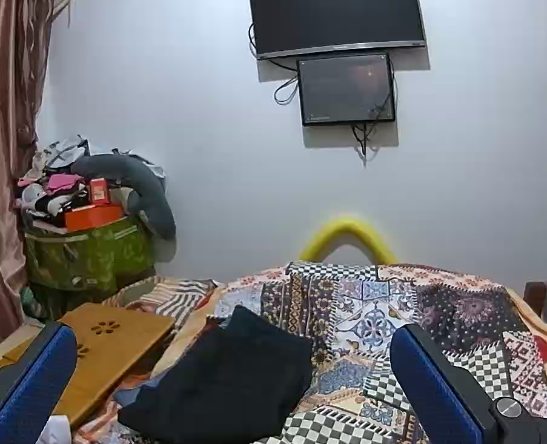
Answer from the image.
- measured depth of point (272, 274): 995 millimetres
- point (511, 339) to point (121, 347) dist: 867 millimetres
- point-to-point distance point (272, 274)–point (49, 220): 1205 millimetres
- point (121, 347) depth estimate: 817 millimetres
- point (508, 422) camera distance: 62 millimetres
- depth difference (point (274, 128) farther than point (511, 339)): 1069 millimetres
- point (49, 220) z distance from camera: 1555 millimetres
